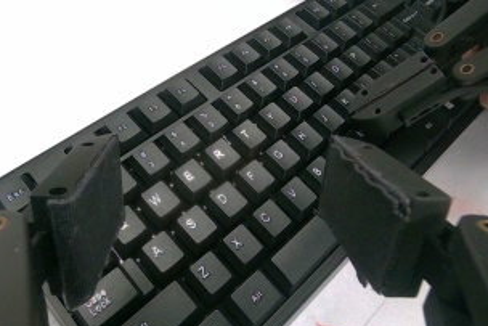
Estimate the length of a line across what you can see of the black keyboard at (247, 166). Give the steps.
Real size ≈ 13.2 cm
Endpoints: (188, 67), (319, 288)
Size in pixels = √((319 - 188)² + (288 - 67)²) = 257 px
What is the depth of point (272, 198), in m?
0.164
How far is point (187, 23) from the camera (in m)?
0.239
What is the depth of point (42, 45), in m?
0.215
